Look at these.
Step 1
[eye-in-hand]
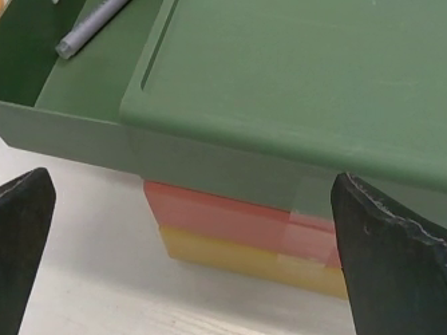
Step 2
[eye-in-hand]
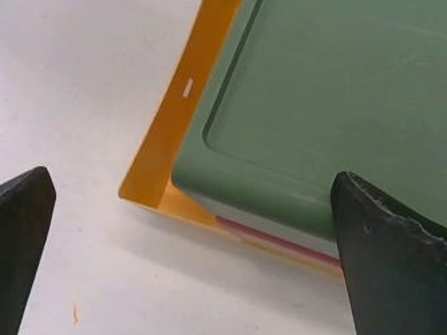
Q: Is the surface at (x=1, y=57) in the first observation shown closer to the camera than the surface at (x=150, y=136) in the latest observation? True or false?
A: True.
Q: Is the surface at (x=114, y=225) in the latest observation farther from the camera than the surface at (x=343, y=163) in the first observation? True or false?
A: True.
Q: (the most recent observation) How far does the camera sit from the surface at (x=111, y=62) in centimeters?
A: 43.2 cm.
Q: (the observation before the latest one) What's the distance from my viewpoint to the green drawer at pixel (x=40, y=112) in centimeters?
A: 24.0 cm.
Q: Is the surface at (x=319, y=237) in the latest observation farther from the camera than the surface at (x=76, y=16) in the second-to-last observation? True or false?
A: False.
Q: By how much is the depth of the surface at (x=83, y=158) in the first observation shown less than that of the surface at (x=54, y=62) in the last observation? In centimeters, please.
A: 16.4 cm.
